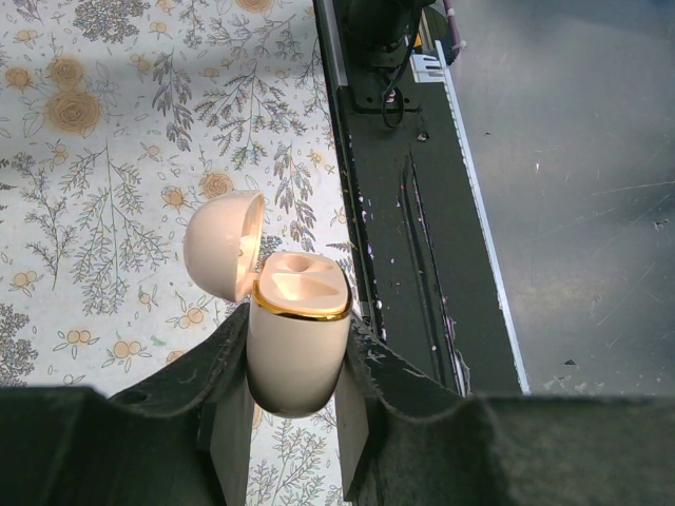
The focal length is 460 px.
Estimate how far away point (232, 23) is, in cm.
45.5
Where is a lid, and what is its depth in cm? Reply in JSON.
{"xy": [223, 236], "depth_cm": 9.0}
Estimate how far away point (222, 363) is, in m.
0.094
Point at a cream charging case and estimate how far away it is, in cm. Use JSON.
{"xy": [297, 289], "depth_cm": 10.1}
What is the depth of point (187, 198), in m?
0.392
